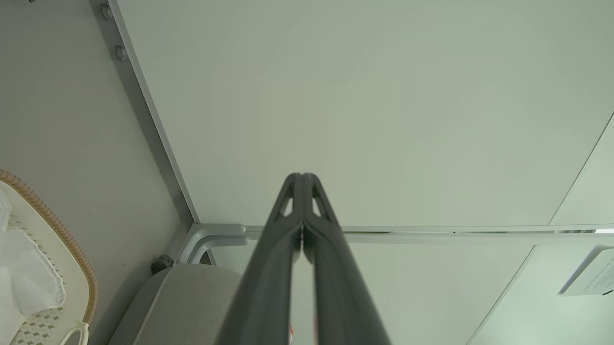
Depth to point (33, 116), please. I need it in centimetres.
43.1 cm
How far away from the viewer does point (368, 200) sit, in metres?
0.814 m
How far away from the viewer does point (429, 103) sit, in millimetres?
632 mm
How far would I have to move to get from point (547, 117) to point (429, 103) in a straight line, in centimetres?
28.5 cm
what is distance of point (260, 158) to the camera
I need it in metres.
0.742 m
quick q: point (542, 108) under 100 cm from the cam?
Yes
